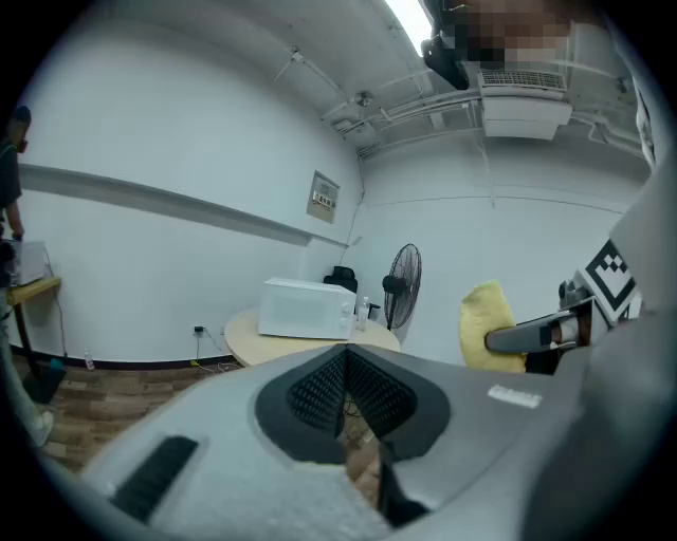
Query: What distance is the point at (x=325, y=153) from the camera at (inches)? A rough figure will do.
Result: About 70 inches.
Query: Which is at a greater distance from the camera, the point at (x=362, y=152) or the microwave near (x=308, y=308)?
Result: The point at (x=362, y=152).
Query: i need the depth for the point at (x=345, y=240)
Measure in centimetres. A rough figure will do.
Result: About 227 centimetres.
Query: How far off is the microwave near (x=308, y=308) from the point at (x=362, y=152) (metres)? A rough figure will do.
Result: About 2.56 metres.
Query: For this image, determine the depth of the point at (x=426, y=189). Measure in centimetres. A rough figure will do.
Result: About 174 centimetres.
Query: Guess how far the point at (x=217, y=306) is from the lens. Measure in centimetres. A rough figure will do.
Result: About 126 centimetres.
